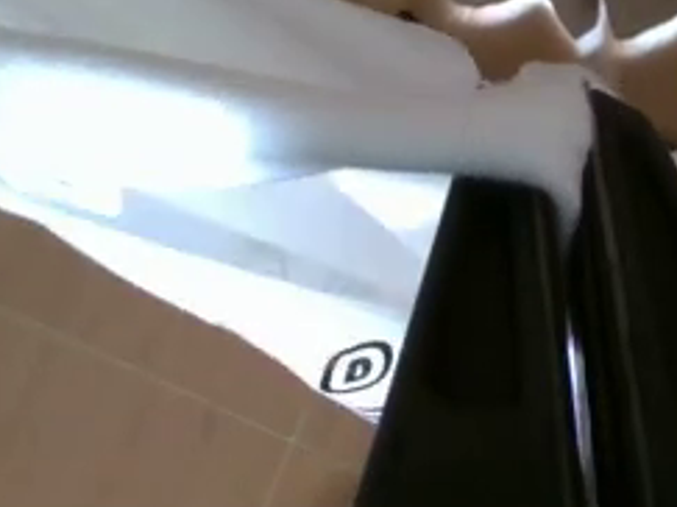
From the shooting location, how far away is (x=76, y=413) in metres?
1.691

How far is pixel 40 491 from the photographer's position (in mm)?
1682

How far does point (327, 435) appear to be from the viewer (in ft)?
4.906

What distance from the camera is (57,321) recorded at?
175.3 cm

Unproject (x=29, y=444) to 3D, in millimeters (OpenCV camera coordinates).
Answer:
(-518, 321, 1713)

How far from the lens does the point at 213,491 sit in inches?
61.18

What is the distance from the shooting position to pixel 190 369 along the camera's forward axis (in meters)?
1.621

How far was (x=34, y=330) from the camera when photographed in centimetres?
176.7

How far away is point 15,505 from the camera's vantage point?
1.694m

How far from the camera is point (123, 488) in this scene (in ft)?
5.312
